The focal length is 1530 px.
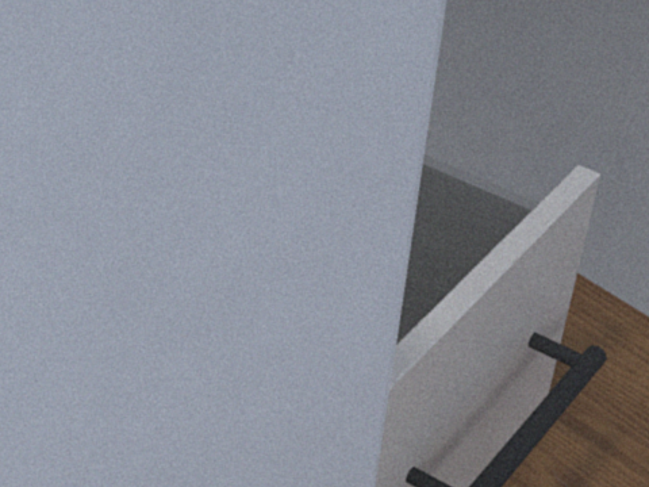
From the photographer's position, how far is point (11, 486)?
0.945ft

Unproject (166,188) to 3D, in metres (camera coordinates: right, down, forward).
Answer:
(-0.029, -0.010, 0.282)

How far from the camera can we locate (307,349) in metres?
0.352

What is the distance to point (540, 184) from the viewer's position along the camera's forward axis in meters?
2.337

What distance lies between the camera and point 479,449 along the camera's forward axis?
757 millimetres

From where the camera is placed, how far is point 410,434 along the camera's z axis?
0.655 m

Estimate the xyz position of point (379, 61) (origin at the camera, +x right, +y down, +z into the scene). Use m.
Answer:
(0.011, -0.037, 0.317)

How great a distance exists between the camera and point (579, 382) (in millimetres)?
728

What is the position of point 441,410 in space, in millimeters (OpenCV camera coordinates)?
(51, 74, 678)

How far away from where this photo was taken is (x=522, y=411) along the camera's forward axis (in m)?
0.797

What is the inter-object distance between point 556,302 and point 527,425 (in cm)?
8.8

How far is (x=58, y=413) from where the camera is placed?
28.9 centimetres

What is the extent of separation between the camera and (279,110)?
298mm

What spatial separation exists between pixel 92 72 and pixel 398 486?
0.445m
